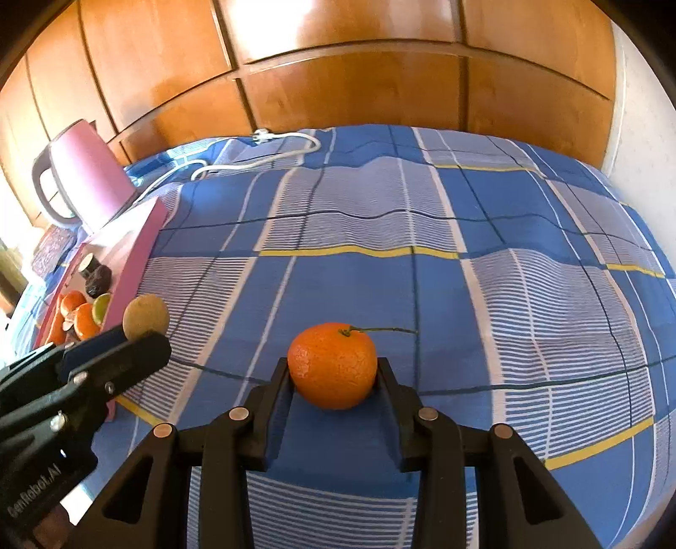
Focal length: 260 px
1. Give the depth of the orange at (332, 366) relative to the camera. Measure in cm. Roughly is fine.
The camera is 10 cm from the orange at (332, 366).
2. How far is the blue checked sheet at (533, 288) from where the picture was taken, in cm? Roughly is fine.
Roughly 15 cm.
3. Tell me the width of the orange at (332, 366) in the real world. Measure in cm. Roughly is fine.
About 4 cm, judging by the image.
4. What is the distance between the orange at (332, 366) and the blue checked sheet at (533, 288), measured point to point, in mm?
156 mm
